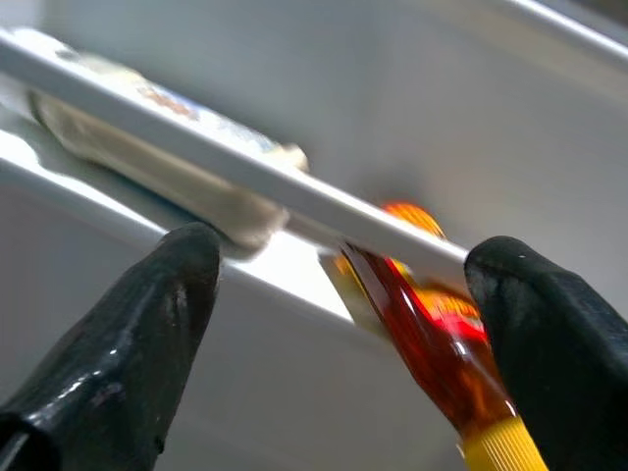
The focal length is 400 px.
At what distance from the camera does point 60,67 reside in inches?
5.91

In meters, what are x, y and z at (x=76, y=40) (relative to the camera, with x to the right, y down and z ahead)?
(-0.123, -0.098, 0.204)

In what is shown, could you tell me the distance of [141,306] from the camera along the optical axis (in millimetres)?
64

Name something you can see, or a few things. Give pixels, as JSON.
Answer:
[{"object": "yellow cap", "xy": [503, 448]}]

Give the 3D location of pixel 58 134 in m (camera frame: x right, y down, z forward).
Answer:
(-0.114, -0.042, 0.176)

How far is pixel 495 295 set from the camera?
0.089 metres

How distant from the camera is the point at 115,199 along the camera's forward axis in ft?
0.569

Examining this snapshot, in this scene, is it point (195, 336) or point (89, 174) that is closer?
point (195, 336)

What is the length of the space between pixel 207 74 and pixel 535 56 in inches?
6.13

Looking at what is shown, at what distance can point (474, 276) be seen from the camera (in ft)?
0.324

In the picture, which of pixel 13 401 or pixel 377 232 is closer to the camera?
pixel 13 401

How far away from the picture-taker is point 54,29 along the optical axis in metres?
0.201

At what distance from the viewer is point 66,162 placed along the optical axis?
0.582ft

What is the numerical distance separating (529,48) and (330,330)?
15.5cm

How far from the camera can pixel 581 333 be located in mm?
62

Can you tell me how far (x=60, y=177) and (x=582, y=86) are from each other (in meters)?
0.236

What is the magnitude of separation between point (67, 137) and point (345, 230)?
0.130 metres

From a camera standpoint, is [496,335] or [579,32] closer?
[496,335]
